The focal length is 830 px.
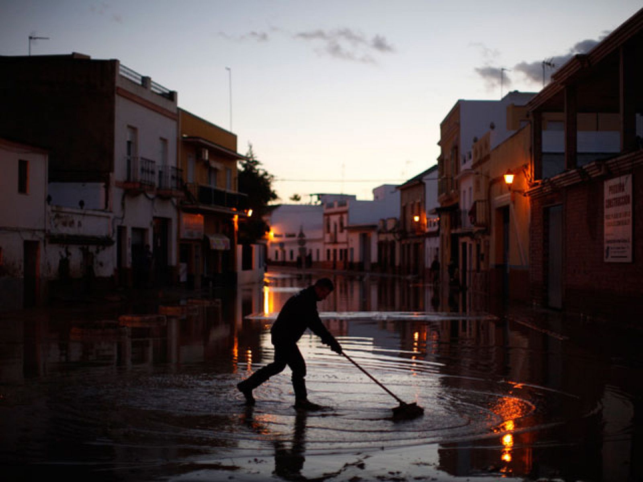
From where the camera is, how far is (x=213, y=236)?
137 ft

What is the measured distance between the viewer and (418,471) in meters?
5.86

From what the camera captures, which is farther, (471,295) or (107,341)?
(471,295)

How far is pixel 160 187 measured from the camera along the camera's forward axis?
113 ft

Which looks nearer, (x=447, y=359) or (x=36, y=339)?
(x=447, y=359)

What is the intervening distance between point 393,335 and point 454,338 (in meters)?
1.29

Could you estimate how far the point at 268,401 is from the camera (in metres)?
8.82

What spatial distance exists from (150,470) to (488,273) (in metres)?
29.6

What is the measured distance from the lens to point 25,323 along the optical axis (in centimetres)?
1869

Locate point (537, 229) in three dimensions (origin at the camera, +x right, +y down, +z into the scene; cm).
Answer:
(653, -33, 2508)

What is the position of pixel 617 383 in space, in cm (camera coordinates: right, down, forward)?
(366, 176, 1025)

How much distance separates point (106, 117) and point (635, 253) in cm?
1952

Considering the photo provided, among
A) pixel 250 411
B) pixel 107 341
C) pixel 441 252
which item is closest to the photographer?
pixel 250 411

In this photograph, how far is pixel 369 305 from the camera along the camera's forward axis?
27.0 m

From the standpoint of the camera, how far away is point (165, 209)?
35656mm

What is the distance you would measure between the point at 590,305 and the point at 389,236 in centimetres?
5906

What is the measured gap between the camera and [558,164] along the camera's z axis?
85.9 feet

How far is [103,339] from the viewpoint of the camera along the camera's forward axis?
1536 cm

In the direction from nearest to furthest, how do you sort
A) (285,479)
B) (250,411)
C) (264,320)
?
(285,479) → (250,411) → (264,320)

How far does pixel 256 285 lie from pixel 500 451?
39.4 m

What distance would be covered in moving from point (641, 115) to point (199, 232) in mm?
21295

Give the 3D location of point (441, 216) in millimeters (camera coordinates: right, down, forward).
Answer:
(7583, -1532, 52344)

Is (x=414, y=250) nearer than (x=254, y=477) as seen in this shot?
No
